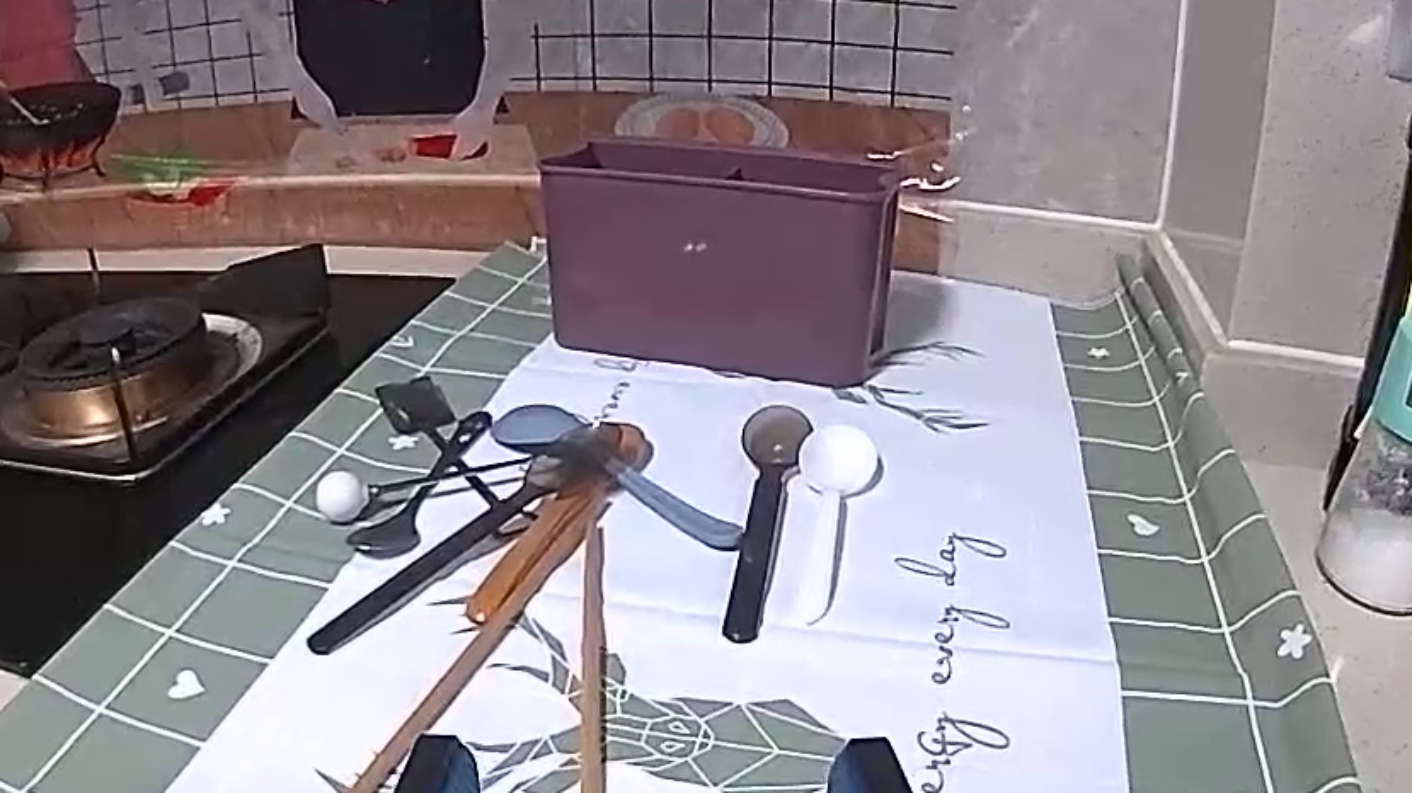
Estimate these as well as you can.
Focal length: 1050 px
### Planning a pinch grasp on the purple rectangular plastic utensil box: how wide is it, in centimeters? Reply in plain English.
The real-world width of the purple rectangular plastic utensil box is close to 18.2 cm.

### Compute the depth of the purple rectangular plastic utensil box in camera coordinates. Answer in centimeters. Reply in plain English.
The camera depth at the purple rectangular plastic utensil box is 52.5 cm.

### What's the depth of the dark-handled spoon seen at (774, 434) in this frame, in centimeters? Reply in plain English.
The range from the camera to the dark-handled spoon seen at (774, 434) is 48.1 cm.

### what is distance of the translucent grey spoon seen at (537, 426) to the camera
Answer in centimeters. Reply in plain English.
Looking through the camera, the translucent grey spoon seen at (537, 426) is about 48.3 cm away.

